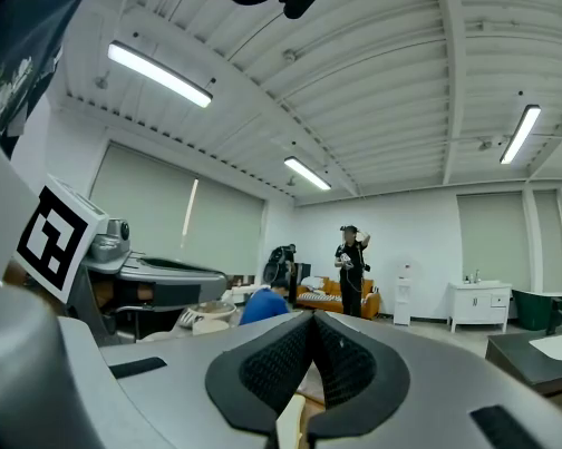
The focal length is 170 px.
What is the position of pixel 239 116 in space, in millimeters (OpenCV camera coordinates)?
(-598, -1435, 2082)

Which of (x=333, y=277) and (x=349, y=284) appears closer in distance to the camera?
(x=349, y=284)

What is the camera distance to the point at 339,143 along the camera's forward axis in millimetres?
2284

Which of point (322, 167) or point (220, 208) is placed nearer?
point (322, 167)

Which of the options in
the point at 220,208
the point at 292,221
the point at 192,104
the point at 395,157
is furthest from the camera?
the point at 292,221

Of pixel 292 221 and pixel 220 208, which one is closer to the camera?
pixel 220 208

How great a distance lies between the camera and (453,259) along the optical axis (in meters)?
2.007

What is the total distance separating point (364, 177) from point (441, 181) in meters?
1.544

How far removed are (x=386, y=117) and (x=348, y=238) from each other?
1684 mm

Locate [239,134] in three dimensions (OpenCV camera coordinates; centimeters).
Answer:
(-67.4, -137.8, 246.7)

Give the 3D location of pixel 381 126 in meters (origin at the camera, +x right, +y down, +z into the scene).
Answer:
(1.229, -1.284, 1.742)

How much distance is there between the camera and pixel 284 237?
451.9 cm

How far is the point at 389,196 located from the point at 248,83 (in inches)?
128.07

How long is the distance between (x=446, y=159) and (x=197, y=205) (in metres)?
4.435

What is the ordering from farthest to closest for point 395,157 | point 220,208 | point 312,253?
point 312,253, point 220,208, point 395,157

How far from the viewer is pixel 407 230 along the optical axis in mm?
2725

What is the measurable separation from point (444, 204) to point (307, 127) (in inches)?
113.62

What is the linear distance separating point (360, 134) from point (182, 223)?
3359 millimetres

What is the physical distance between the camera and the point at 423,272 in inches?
92.32

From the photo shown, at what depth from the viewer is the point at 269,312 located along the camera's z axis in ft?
5.654

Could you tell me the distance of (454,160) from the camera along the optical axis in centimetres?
178.8

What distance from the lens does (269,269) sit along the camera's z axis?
398.3 cm

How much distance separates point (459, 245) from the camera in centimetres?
196.4
